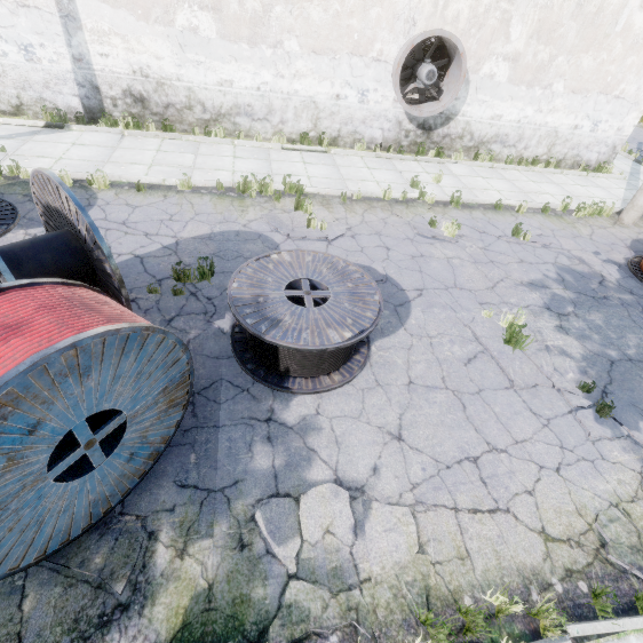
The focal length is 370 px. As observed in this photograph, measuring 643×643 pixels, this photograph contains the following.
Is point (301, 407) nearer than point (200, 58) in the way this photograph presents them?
Yes

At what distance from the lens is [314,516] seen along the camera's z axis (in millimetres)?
3714

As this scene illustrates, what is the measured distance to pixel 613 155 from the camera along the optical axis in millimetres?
13916

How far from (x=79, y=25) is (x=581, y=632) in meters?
14.5

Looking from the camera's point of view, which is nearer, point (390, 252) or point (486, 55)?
point (390, 252)

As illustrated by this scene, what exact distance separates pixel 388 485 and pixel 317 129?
36.7 ft

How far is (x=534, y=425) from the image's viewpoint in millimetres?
4885

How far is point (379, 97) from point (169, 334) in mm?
11357

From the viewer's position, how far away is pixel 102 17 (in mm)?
9262

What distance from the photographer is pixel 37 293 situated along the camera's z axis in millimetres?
2803

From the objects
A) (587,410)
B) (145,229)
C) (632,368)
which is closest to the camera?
(587,410)

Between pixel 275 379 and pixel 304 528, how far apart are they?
1820 mm

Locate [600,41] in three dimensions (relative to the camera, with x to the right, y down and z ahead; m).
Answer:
(8.90, -8.93, 11.09)

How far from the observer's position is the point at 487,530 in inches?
151

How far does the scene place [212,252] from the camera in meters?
6.89

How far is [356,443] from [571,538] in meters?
2.48

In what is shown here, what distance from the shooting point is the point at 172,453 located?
13.4ft

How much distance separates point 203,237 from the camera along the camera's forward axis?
7.22 m

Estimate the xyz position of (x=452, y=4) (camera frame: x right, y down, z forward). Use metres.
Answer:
(3.70, -8.96, 9.95)

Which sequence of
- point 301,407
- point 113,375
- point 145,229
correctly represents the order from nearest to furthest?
point 113,375 → point 301,407 → point 145,229

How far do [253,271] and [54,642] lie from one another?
3983 millimetres

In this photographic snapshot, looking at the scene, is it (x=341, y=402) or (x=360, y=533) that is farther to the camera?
(x=341, y=402)

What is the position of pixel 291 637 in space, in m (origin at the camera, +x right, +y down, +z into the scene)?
(-0.24, 2.55, 3.04)
